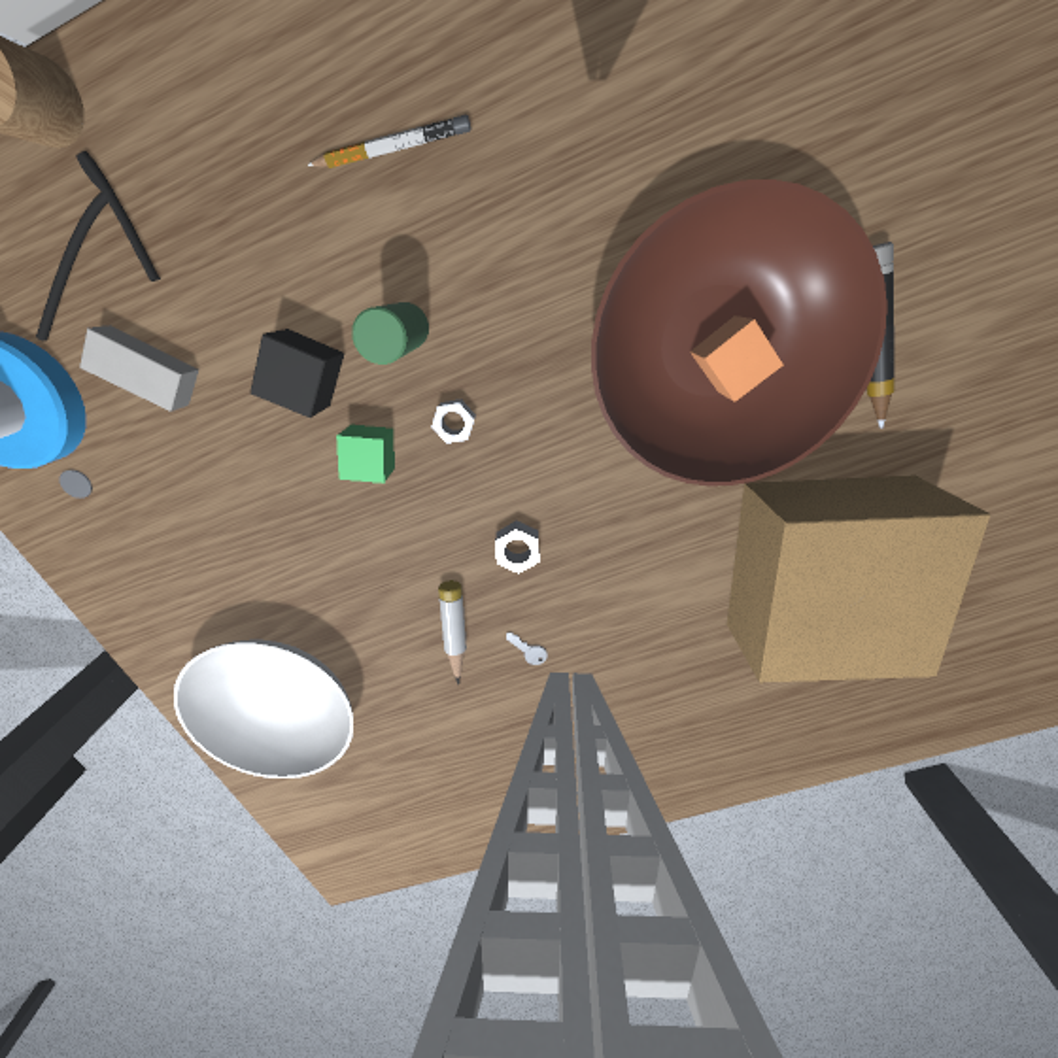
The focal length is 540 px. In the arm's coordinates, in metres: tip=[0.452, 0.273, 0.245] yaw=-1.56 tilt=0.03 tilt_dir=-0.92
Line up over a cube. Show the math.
Cube: at (737, 358)
Going straight down, the gripper lands at: (543, 392)
Offset right in the image: about 0.115 m
Offset up in the image: about 0.029 m
Image right, in the arm's axes = (cos(yaw), sin(yaw)) = (cos(-1.56), sin(-1.56)) = (0.011, -1.000)
Image up, in the arm's axes = (-sin(yaw), cos(yaw)) = (1.000, 0.011)
Move = offset right * image right + offset up * image up = 0.115 * (0.011, -1.000) + 0.029 * (1.000, 0.011) = (0.030, -0.115) m
Target = tip + move = (0.452, 0.273) + (0.030, -0.115) = (0.482, 0.158) m
Length of the move = sqrt(0.030^2 + (-0.115)^2) = 0.119 m
Lined up already (within 0.02 m)? 0.119 >= 0.02, so no
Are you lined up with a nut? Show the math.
Nut: at (444, 429)
Going straight down, the gripper lands at: (543, 392)
Offset right in the image: about -0.068 m
Offset up in the image: about -0.023 m
Image right, in the arm's axes = (cos(yaw), sin(yaw)) = (cos(-1.56), sin(-1.56)) = (0.011, -1.000)
Image up, in the arm's axes = (-sin(yaw), cos(yaw)) = (1.000, 0.011)
Move = offset right * image right + offset up * image up = -0.068 * (0.011, -1.000) + (-0.023) * (1.000, 0.011) = (-0.024, 0.068) m
Target = tip + move = (0.452, 0.273) + (-0.024, 0.068) = (0.428, 0.341) m
Length of the move = sqrt((-0.024)^2 + 0.068^2) = 0.072 m
Lined up (within 0.02 m)? 0.072 >= 0.02, so no
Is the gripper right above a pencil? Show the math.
Pencil: at (393, 142)
Going straight down, the gripper lands at: (543, 392)
Offset right in the image: about -0.087 m
Offset up in the image: about 0.141 m
Image right, in the arm's axes = (cos(yaw), sin(yaw)) = (cos(-1.56), sin(-1.56)) = (0.011, -1.000)
Image up, in the arm's axes = (-sin(yaw), cos(yaw)) = (1.000, 0.011)
Move = offset right * image right + offset up * image up = -0.087 * (0.011, -1.000) + 0.141 * (1.000, 0.011) = (0.140, 0.089) m
Target = tip + move = (0.452, 0.273) + (0.140, 0.089) = (0.592, 0.362) m
Length of the move = sqrt(0.140^2 + 0.089^2) = 0.166 m
Lined up (within 0.02 m)? 0.166 >= 0.02, so no
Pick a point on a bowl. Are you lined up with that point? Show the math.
Bowl: at (718, 278)
Going straight down, the gripper lands at: (543, 392)
Offset right in the image: about 0.108 m
Offset up in the image: about 0.072 m
Image right, in the arm's axes = (cos(yaw), sin(yaw)) = (cos(-1.56), sin(-1.56)) = (0.011, -1.000)
Image up, in the arm's axes = (-sin(yaw), cos(yaw)) = (1.000, 0.011)
Move = offset right * image right + offset up * image up = 0.108 * (0.011, -1.000) + 0.072 * (1.000, 0.011) = (0.073, -0.107) m
Target = tip + move = (0.452, 0.273) + (0.073, -0.107) = (0.525, 0.166) m
Length of the move = sqrt(0.073^2 + (-0.107)^2) = 0.130 m
Lined up (within 0.02 m)? 0.130 >= 0.02, so no
